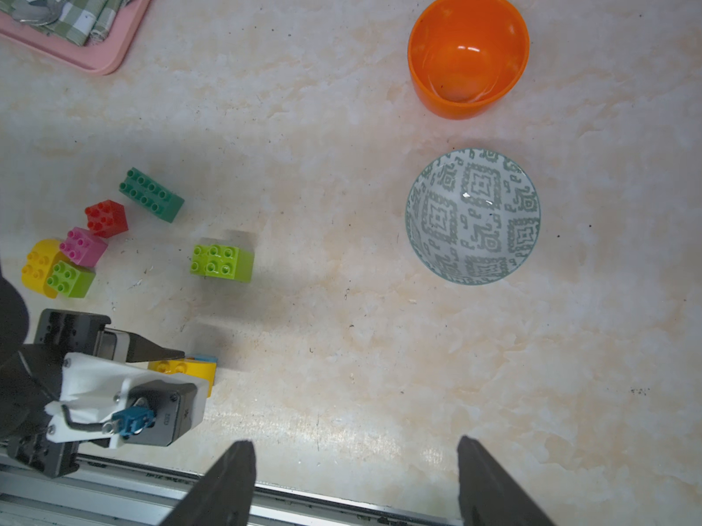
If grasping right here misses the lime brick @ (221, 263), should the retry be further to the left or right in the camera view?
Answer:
left
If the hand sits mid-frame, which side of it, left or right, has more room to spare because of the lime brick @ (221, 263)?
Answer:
right
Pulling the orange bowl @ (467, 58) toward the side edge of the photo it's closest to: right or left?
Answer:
right
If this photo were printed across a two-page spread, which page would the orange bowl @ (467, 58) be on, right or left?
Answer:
right
